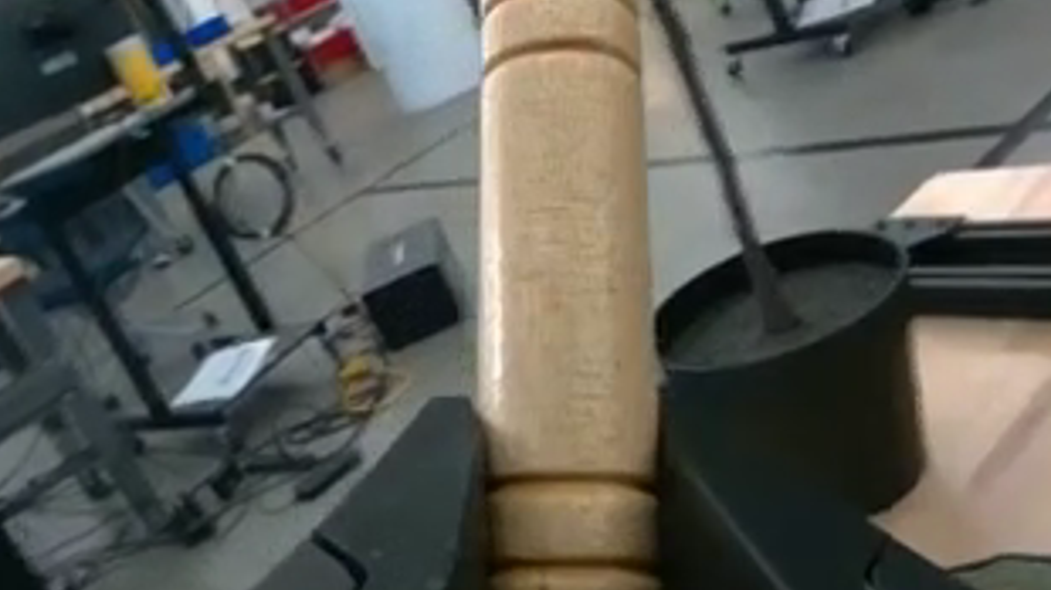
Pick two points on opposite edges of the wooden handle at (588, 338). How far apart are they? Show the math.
True size ≈ 1.5 cm
Opposite edges: (482, 339), (648, 338)
Size in the image = √((648 - 482)² + (339 - 338)²) = 166 px
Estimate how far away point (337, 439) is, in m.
2.90
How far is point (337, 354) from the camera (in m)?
3.36
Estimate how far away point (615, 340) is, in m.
0.10
